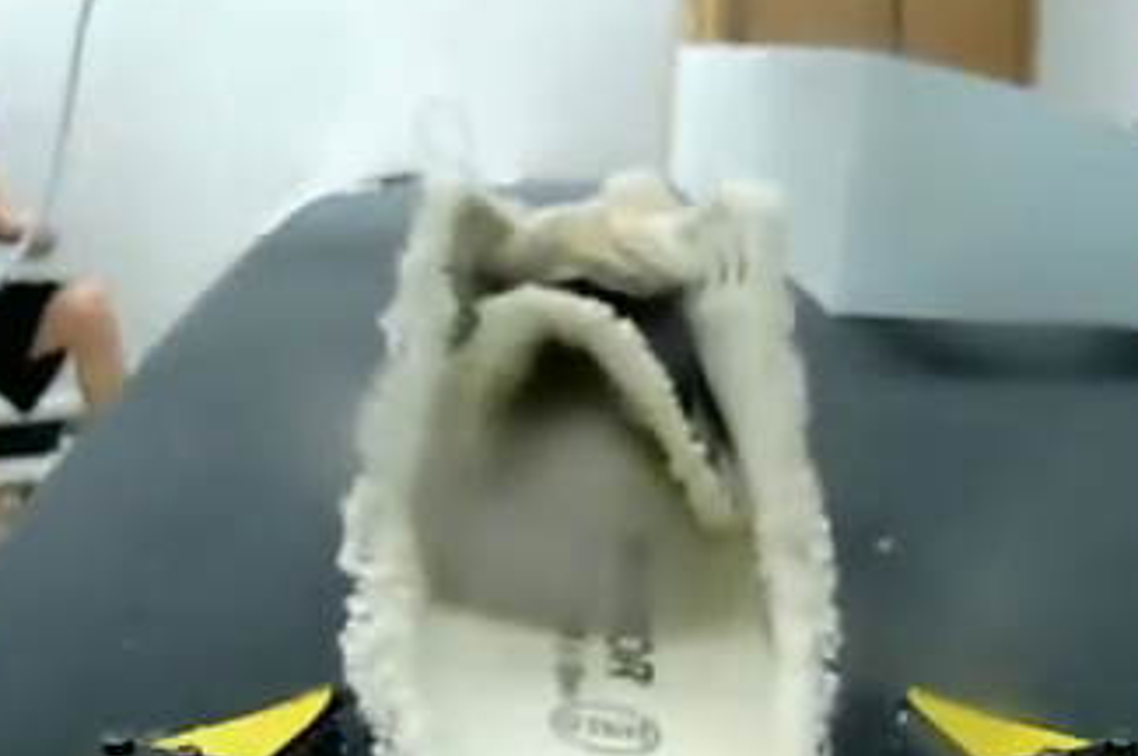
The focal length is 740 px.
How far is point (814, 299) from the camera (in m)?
0.409
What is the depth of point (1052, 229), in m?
0.381
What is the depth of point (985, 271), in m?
0.389
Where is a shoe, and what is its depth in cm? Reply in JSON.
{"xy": [600, 603], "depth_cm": 13.9}
